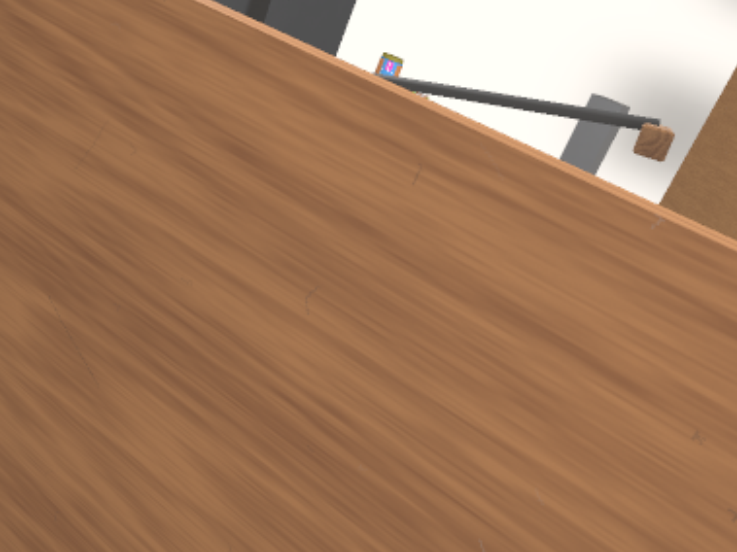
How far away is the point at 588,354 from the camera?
201 millimetres

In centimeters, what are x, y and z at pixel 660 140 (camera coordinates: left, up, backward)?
(-23.5, 11.0, -57.1)

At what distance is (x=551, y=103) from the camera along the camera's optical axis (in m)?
0.632

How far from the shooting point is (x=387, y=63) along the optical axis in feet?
8.128

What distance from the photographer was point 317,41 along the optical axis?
1066 mm

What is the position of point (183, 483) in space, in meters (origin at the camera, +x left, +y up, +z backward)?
(0.074, -0.082, -0.282)

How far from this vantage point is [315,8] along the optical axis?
1.006 meters

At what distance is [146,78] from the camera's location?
253 millimetres

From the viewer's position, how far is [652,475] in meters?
0.200

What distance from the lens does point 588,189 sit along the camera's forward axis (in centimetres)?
19.2

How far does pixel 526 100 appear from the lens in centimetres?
63.8
